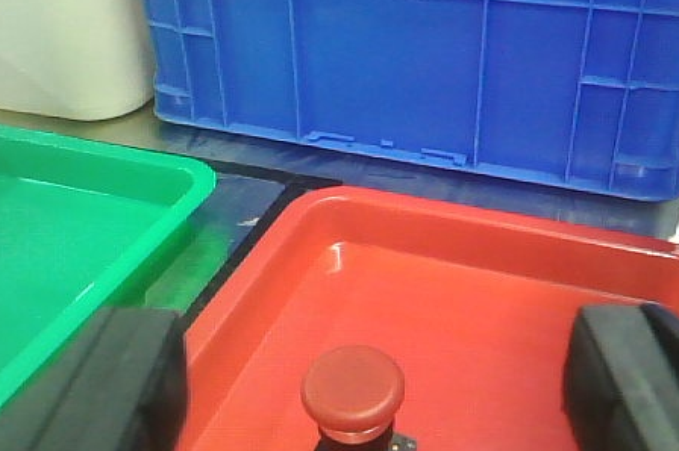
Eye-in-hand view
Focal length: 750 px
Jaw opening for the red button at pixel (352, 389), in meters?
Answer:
about 0.036 m
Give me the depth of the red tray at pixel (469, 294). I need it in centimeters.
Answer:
about 42.7 cm
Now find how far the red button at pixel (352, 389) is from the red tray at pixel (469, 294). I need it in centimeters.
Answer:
about 16.8 cm
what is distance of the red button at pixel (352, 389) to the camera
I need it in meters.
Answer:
about 0.271 m
